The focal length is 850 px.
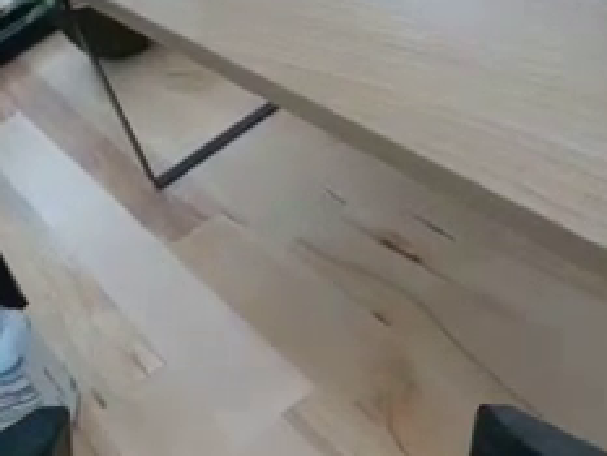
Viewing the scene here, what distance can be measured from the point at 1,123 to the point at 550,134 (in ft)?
1.80

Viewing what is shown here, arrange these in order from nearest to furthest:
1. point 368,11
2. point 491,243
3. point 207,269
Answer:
1. point 368,11
2. point 491,243
3. point 207,269

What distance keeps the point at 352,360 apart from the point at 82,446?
0.443 ft

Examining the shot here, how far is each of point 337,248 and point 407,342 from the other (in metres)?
0.08

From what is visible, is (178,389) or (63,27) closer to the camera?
(178,389)

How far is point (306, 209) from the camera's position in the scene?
47.4 cm

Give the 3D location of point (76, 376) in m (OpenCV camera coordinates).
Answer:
(-0.119, 0.077, 0.426)

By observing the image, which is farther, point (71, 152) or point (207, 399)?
point (71, 152)

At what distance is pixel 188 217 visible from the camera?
502 millimetres

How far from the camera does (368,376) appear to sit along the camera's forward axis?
0.37 m

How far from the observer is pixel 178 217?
50.5 centimetres

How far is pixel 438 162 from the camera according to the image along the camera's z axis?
0.23 m

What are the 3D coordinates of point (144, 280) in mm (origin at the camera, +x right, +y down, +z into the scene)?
(-90, 30, 469)

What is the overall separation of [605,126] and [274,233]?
0.864 ft

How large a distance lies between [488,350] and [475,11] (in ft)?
0.49

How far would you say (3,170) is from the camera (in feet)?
2.01

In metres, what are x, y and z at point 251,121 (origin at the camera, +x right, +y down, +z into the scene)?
(-0.036, -0.068, 0.559)

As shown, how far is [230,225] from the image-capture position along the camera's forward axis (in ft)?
1.59

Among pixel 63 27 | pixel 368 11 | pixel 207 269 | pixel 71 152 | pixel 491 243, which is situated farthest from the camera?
pixel 63 27

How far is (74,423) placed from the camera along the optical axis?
1.311ft

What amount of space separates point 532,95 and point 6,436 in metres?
0.19

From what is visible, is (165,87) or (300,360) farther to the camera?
(165,87)

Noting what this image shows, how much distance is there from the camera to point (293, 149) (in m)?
0.52
